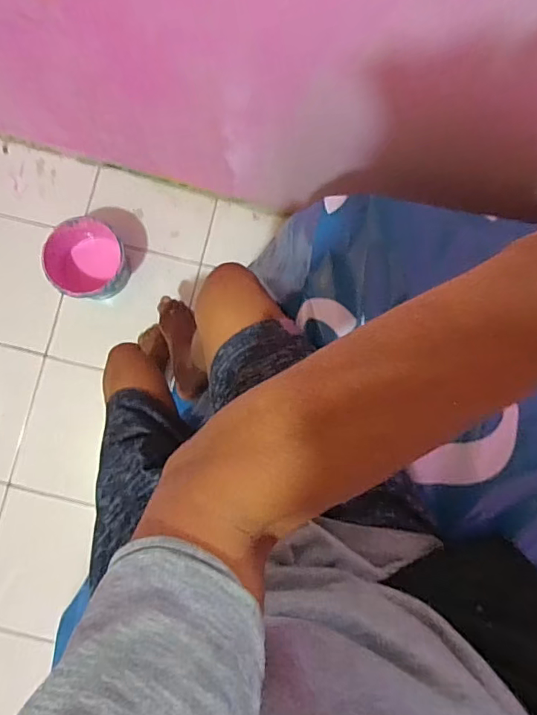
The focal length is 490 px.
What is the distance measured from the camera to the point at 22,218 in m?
1.14

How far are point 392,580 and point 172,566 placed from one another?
0.945 feet

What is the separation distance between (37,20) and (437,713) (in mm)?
861

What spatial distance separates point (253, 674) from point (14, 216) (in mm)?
1228

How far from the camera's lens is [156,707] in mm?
167

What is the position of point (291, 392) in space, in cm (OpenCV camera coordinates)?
(0.8, 1.2, 20.1)

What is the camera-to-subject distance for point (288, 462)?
0.21m

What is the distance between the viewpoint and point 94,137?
3.253ft

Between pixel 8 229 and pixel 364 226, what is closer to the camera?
pixel 364 226

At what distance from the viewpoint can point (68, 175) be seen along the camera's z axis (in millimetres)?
1127

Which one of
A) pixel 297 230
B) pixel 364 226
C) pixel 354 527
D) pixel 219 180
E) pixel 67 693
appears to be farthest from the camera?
pixel 219 180

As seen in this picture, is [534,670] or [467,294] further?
[534,670]

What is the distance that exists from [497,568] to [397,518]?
0.08 meters

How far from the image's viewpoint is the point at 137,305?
1164mm

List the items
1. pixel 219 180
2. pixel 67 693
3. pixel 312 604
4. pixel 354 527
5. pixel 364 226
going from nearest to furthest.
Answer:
1. pixel 67 693
2. pixel 312 604
3. pixel 354 527
4. pixel 364 226
5. pixel 219 180

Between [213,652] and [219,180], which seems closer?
[213,652]

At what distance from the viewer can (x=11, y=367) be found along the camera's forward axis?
1357 millimetres

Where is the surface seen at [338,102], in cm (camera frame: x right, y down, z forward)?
(10.0, -37.2, 68.3)

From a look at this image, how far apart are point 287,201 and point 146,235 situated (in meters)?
0.35

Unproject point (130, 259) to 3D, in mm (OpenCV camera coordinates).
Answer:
(-335, -241, 1140)

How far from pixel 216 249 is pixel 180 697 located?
108.3cm

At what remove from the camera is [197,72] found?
69.1 cm

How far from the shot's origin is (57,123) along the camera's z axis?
3.192ft
